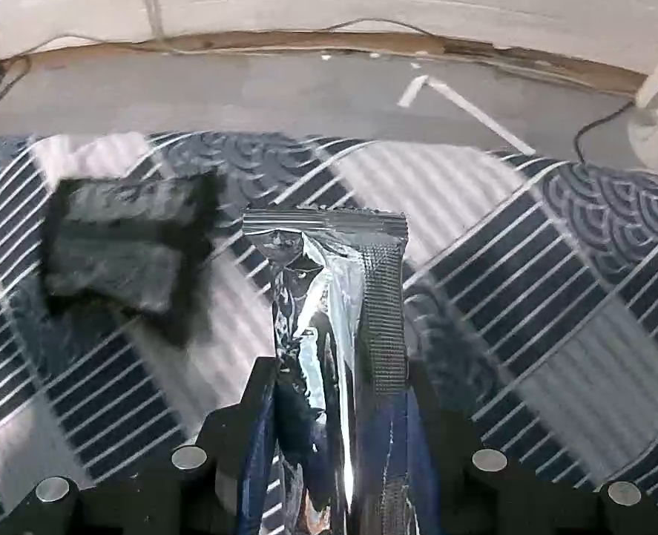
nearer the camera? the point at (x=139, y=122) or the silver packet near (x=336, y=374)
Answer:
silver packet near (x=336, y=374)
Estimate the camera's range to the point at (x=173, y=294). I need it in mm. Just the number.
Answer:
214
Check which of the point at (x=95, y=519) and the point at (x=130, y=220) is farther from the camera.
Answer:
point at (x=130, y=220)
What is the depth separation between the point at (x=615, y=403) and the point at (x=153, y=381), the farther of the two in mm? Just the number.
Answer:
41
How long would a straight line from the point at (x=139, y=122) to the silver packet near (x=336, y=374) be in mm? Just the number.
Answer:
807
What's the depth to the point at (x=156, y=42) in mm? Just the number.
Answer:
794
